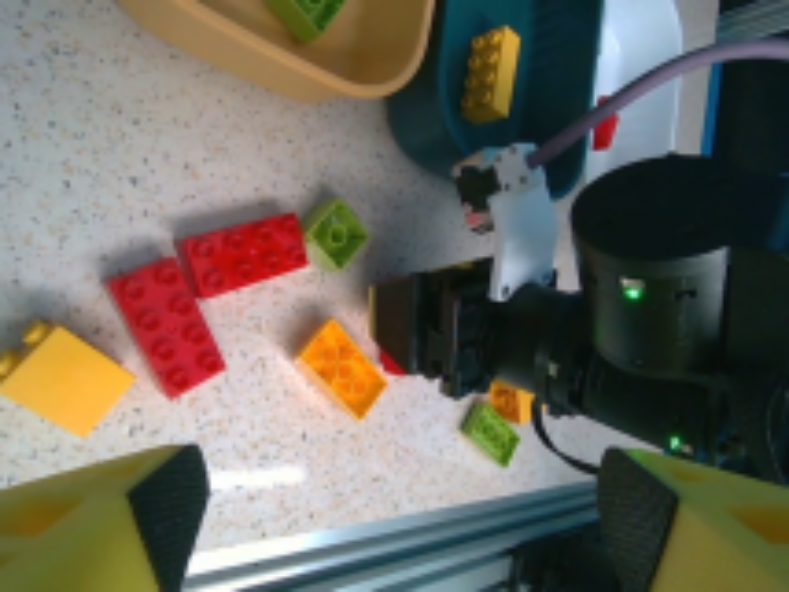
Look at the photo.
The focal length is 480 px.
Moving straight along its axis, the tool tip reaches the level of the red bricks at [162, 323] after 126 mm.
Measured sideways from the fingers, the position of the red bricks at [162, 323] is 114 mm left.
